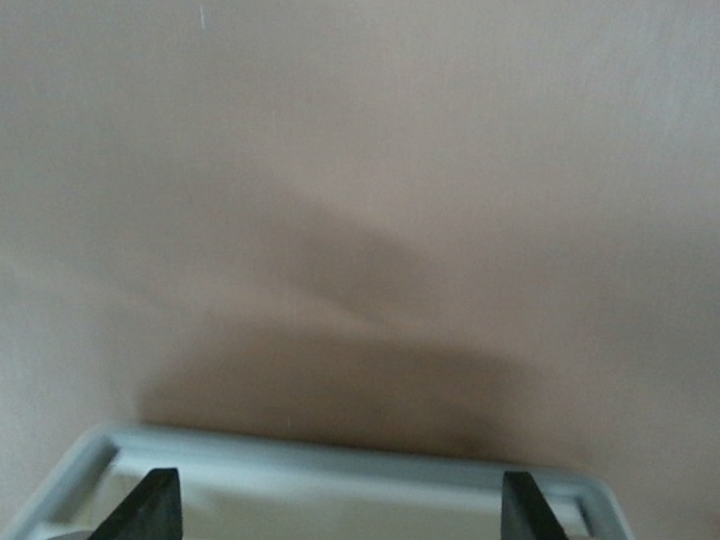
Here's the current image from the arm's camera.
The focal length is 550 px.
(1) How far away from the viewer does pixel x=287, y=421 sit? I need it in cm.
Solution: Close to 29.8 cm.
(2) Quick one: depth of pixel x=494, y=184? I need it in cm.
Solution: I'd estimate 23.5 cm.
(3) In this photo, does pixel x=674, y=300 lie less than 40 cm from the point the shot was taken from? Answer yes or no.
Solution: yes
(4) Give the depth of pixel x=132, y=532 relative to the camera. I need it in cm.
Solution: I'd estimate 11.9 cm.
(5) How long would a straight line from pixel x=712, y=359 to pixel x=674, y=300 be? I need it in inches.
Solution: Around 1.5 in, point to point.
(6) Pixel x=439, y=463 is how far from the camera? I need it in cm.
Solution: Somewhere near 28.9 cm.
